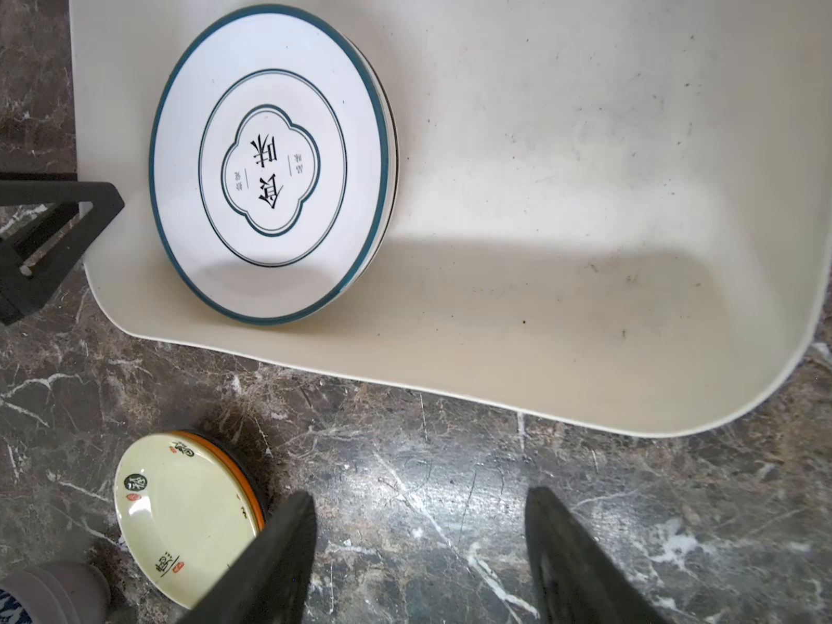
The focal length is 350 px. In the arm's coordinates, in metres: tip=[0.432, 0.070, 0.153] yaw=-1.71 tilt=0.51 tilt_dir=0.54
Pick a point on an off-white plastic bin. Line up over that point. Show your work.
Off-white plastic bin: pixel (593, 280)
Spot straight below the gripper: (489, 376)
Gap right in the image ≈ 0.059 m
Gap up in the image ≈ 0.057 m
Image right, in the arm's axes = (cos(yaw), sin(yaw)) = (cos(-1.71), sin(-1.71)) = (-0.139, -0.990)
Image up, in the arm's axes = (-sin(yaw), cos(yaw)) = (0.990, -0.139)
Move = gap right × image right + gap up × image up = 0.059 × (-0.139, -0.990) + 0.057 × (0.990, -0.139) = (0.048, -0.066) m
Goal = tip + move = (0.432, 0.070) + (0.048, -0.066) = (0.480, 0.004) m
Distance to move = √(0.048² + (-0.066)²) = 0.082 m
Lined up before the move (within 0.02 m)? 0.082 ≥ 0.02, so no
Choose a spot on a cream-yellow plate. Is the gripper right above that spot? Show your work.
Cream-yellow plate: pixel (184, 508)
Spot straight below the gripper: (489, 376)
Gap right in the image ≈ -0.270 m
Gap up in the image ≈ -0.134 m
Image right, in the arm's axes = (cos(yaw), sin(yaw)) = (cos(-1.71), sin(-1.71)) = (-0.139, -0.990)
Image up, in the arm's axes = (-sin(yaw), cos(yaw)) = (0.990, -0.139)
Move = gap right × image right + gap up × image up = -0.270 × (-0.139, -0.990) + (-0.134) × (0.990, -0.139) = (-0.095, 0.286) m
Goal = tip + move = (0.432, 0.070) + (-0.095, 0.286) = (0.337, 0.356) m
Distance to move = √((-0.095)² + 0.286²) = 0.301 m
Lined up (within 0.02 m)? 0.301 ≥ 0.02, so no
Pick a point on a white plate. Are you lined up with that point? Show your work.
White plate: pixel (274, 161)
Spot straight below the gripper: (489, 376)
Gap right in the image ≈ -0.139 m
Gap up in the image ≈ 0.131 m
Image right, in the arm's axes = (cos(yaw), sin(yaw)) = (cos(-1.71), sin(-1.71)) = (-0.139, -0.990)
Image up, in the arm's axes = (-sin(yaw), cos(yaw)) = (0.990, -0.139)
Move = gap right × image right + gap up × image up = -0.139 × (-0.139, -0.990) + 0.131 × (0.990, -0.139) = (0.149, 0.119) m
Goal = tip + move = (0.432, 0.070) + (0.149, 0.119) = (0.581, 0.189) m
Distance to move = √(0.149² + 0.119²) = 0.191 m
Lined up (within 0.02 m)? 0.191 ≥ 0.02, so no
